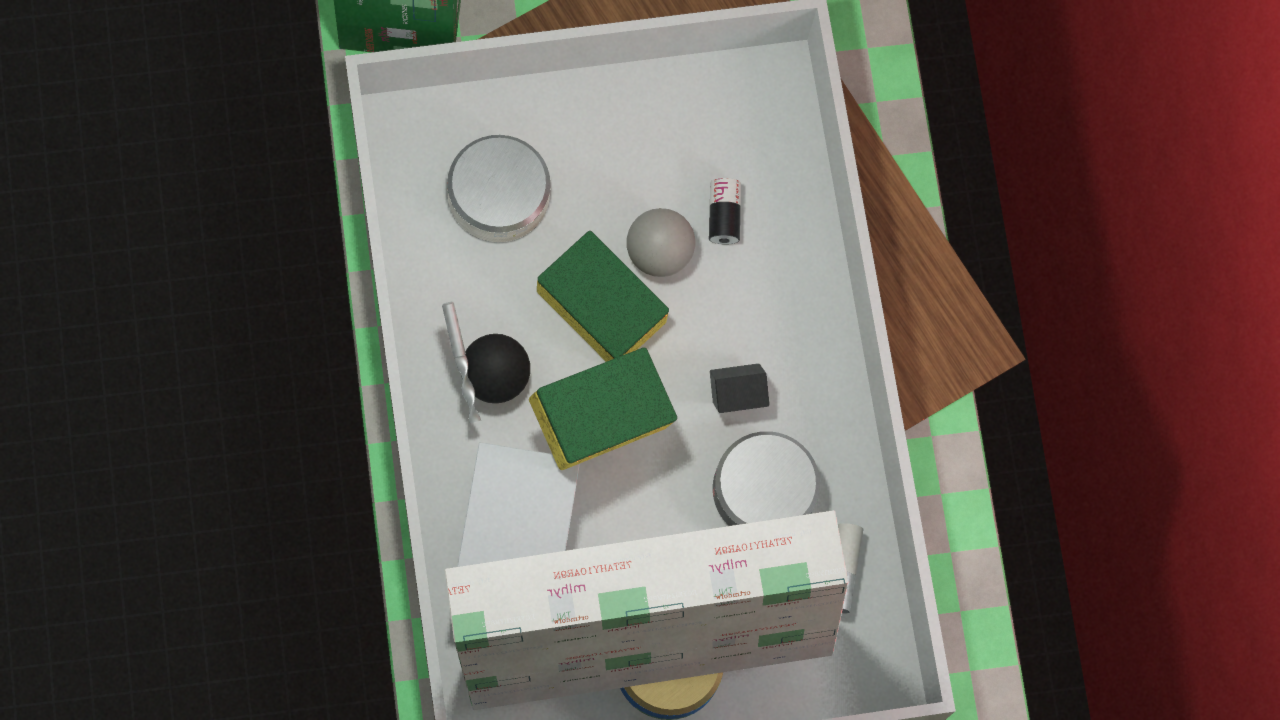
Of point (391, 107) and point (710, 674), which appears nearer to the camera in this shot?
point (710, 674)

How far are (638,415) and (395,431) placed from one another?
209 millimetres

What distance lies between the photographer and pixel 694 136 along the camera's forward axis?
240.9 centimetres

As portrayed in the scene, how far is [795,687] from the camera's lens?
2293 mm

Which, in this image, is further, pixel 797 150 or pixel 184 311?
pixel 184 311

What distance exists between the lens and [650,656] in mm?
2165

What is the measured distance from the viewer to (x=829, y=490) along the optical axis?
2336mm

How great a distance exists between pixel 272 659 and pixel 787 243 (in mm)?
1023

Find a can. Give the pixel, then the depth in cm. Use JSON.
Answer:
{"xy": [765, 479], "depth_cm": 230.0}

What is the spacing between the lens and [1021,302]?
129.61 inches

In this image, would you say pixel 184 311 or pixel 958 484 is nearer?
pixel 958 484

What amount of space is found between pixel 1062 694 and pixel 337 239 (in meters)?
0.970

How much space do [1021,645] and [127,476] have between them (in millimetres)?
1018

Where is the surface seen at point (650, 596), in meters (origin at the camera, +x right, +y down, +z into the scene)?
(0.008, 0.170, 2.054)

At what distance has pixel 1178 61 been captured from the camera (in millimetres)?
2562

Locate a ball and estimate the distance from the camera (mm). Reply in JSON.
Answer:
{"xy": [497, 368], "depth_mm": 2290}

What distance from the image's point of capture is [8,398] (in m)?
3.212

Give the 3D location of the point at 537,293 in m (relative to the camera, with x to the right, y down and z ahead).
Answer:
(-0.085, -0.055, 2.366)

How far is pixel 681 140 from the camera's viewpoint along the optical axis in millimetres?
2408
